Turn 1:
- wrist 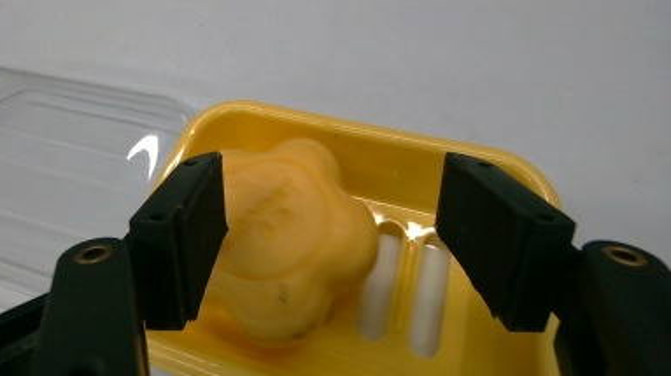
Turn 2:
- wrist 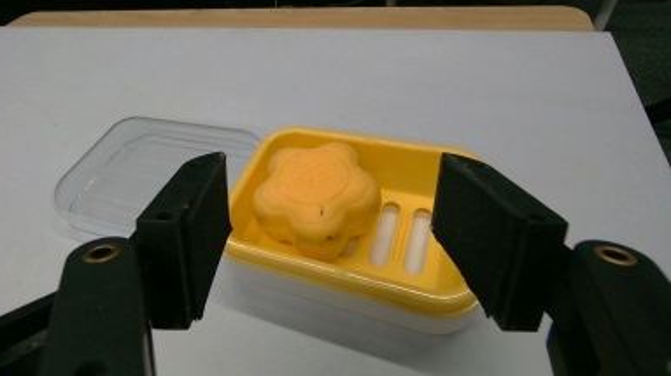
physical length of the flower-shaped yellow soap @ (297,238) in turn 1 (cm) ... 6.1
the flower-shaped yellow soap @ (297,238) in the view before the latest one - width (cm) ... 4.3
